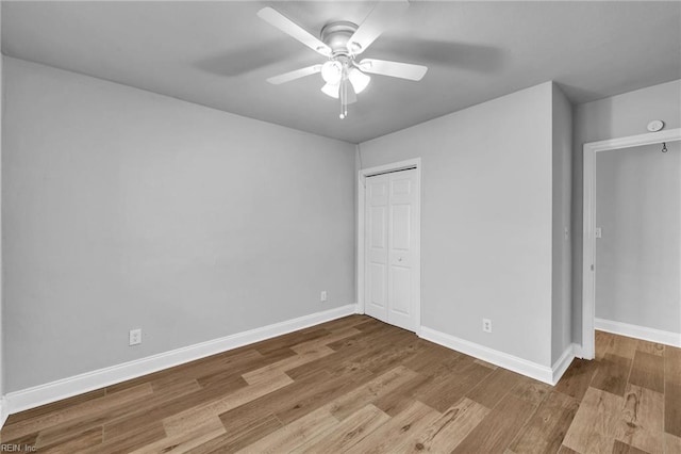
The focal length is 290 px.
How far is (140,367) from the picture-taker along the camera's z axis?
8.27ft

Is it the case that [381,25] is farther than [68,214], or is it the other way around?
[68,214]

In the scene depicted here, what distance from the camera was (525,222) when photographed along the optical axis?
2.54m

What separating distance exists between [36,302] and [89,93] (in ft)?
5.40

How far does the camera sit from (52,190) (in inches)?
85.8

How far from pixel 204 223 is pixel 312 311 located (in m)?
1.73

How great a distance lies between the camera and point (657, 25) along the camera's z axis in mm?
1700

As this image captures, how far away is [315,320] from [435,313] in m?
1.50

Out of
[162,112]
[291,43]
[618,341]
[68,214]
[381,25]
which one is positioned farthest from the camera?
[618,341]

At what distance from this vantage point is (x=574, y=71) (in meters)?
2.23

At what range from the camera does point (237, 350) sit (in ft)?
9.94

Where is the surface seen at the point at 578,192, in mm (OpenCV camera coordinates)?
(2336, -340, 2836)

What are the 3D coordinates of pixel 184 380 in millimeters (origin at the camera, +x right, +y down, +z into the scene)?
(-1328, 1310, 2459)

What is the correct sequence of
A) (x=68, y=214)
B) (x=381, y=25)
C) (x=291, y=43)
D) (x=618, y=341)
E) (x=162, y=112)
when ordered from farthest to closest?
(x=618, y=341) → (x=162, y=112) → (x=68, y=214) → (x=291, y=43) → (x=381, y=25)

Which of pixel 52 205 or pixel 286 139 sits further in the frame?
pixel 286 139

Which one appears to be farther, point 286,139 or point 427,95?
point 286,139

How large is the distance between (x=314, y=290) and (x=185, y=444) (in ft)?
7.06

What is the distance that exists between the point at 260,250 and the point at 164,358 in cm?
132

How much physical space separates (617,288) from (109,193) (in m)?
5.43

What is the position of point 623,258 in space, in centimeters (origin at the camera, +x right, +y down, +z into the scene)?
(335, 37, 343)

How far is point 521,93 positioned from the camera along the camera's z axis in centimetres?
254

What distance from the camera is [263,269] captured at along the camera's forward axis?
10.8 feet

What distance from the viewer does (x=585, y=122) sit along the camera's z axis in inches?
111
